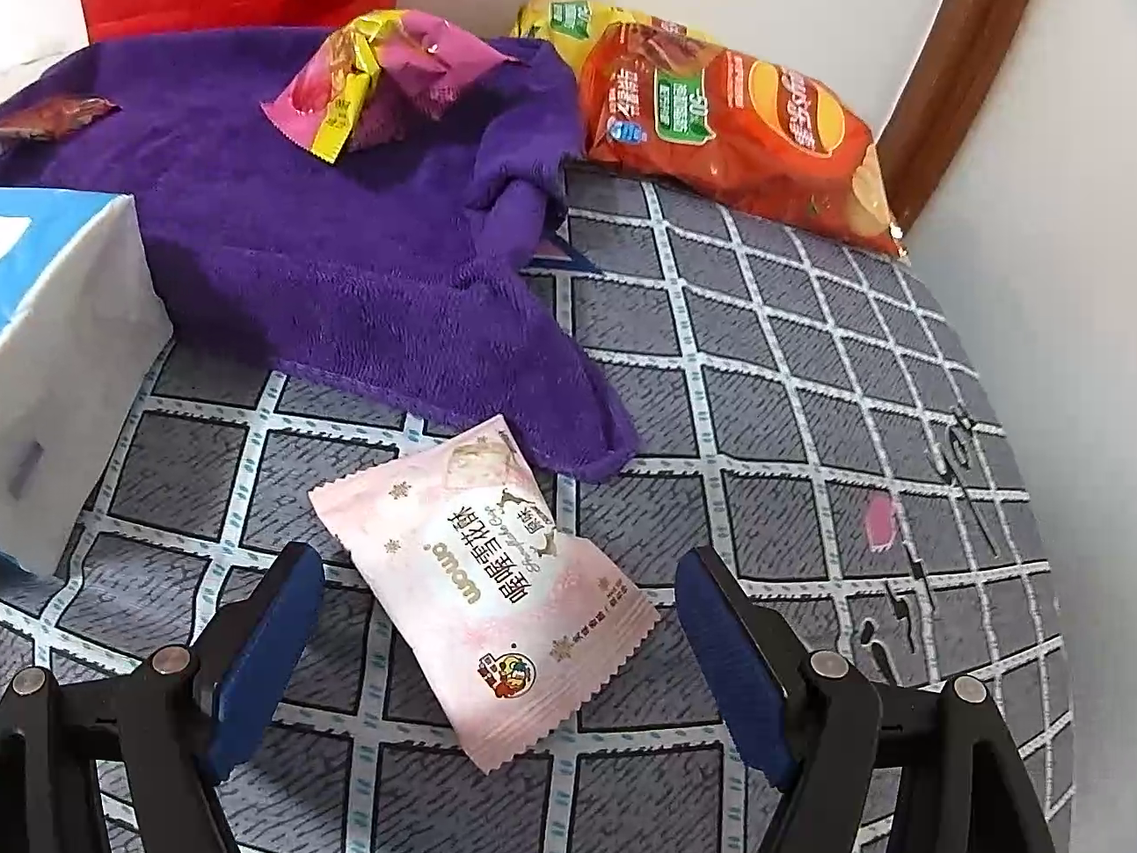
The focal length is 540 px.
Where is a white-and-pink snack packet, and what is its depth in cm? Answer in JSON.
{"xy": [515, 617], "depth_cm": 10.2}
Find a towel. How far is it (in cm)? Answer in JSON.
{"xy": [398, 287], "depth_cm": 12.7}
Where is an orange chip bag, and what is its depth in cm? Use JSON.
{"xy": [764, 141], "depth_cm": 22.4}
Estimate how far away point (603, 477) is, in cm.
14.3
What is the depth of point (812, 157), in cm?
22.4
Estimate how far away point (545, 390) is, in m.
0.137
